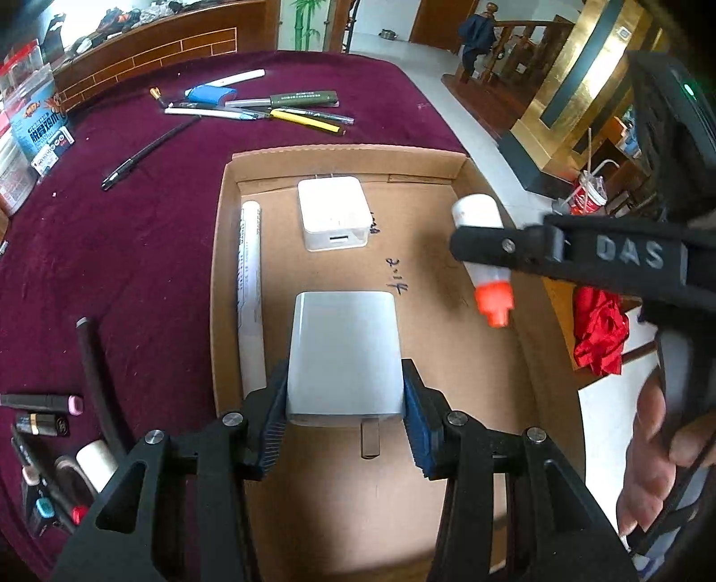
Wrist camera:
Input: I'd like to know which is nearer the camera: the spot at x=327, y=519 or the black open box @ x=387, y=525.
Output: not visible
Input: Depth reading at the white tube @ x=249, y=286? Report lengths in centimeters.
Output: ~16.2 centimetres
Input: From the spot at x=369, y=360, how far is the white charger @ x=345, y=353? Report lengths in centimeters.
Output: ~1.0 centimetres
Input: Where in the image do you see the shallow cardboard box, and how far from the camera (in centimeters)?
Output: x=447, y=155, 20.8 centimetres
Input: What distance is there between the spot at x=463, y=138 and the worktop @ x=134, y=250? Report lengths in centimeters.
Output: ~213.1 centimetres
